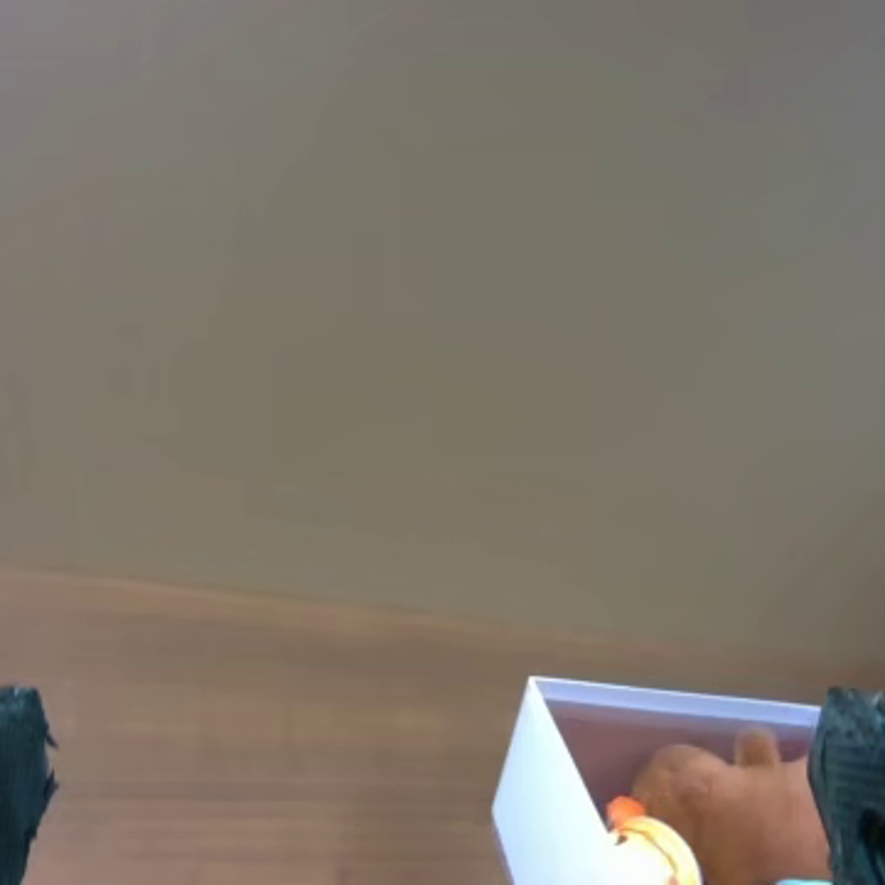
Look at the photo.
The Euclidean distance from the gripper fingertips to the plush at pixel (736,802) is 14.7in.
Measured from the camera, the box at pixel (593,726) is 17.7in away.
To grasp the box at pixel (593,726), the jaws have to slide right.
